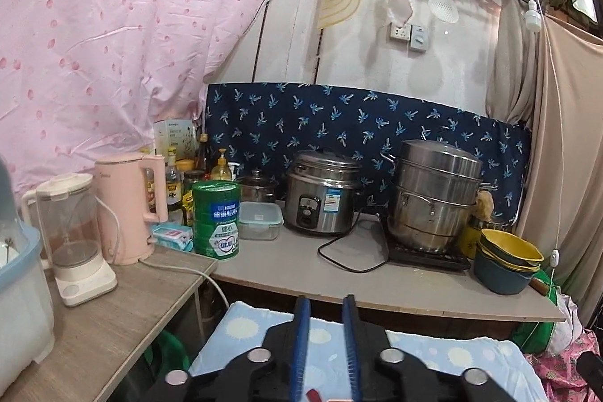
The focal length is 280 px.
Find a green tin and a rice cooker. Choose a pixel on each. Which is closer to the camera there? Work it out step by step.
Green tin: at (216, 218), depth ≈ 62.2 cm
Rice cooker: at (321, 196), depth ≈ 83.4 cm
Compare the depths: 62.2 < 83.4
Closer: green tin
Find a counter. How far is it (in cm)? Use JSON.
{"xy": [372, 277], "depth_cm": 71.0}
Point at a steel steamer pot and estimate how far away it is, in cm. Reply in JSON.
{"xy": [437, 201], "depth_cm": 72.1}
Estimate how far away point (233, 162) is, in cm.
114.9
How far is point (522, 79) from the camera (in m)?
0.829
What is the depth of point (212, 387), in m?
0.064
